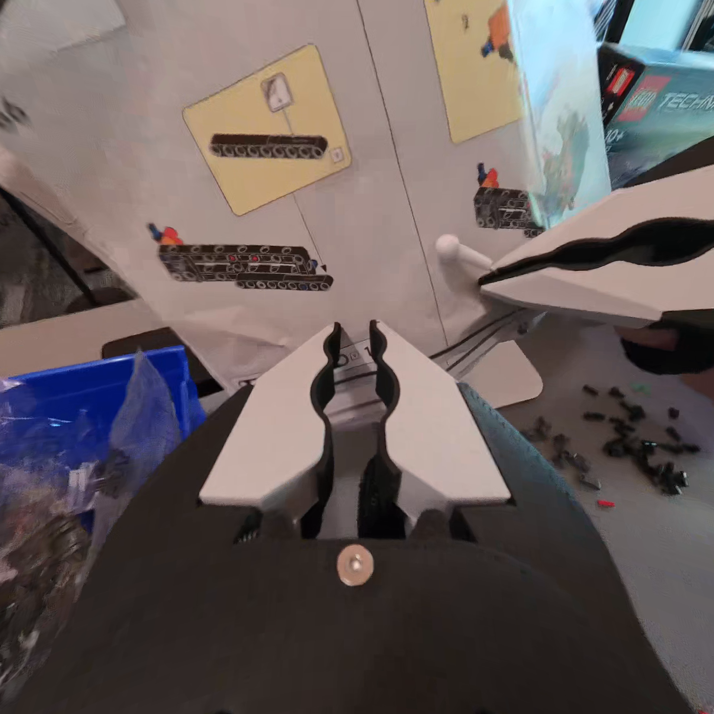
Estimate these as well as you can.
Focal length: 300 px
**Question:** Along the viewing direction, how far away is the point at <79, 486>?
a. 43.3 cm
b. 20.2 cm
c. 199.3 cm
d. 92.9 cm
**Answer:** b.

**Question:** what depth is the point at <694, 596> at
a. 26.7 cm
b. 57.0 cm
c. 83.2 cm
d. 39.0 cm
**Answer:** a.

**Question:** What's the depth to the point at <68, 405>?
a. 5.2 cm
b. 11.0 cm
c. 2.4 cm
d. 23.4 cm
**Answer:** d.

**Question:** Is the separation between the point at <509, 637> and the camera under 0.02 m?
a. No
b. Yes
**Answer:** a.

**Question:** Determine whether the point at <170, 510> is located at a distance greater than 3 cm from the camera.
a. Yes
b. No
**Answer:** a.

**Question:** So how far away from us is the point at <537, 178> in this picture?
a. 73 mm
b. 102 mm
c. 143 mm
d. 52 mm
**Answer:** c.

